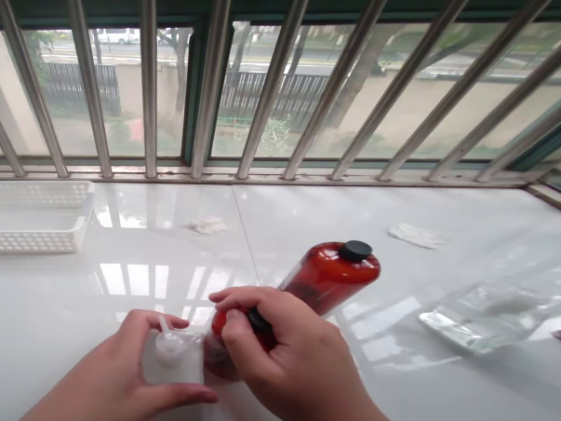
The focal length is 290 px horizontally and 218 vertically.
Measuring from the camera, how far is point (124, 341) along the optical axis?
0.200 metres

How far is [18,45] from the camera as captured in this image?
1.154 ft

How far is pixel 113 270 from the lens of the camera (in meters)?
1.148

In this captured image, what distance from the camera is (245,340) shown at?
21.1cm

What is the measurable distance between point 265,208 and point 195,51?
0.416 m

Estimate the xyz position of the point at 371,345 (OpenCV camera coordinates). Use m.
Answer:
(0.392, 0.828, 1.535)

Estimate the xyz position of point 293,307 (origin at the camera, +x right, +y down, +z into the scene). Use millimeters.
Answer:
(10, 96, 230)

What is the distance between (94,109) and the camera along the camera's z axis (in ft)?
1.487

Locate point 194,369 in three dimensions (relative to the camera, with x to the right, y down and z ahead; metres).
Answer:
(-0.073, 0.202, 0.251)

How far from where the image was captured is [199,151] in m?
0.584

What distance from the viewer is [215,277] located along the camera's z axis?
929 millimetres

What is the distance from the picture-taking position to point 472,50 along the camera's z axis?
380.82 inches

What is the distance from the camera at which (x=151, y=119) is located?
500 millimetres
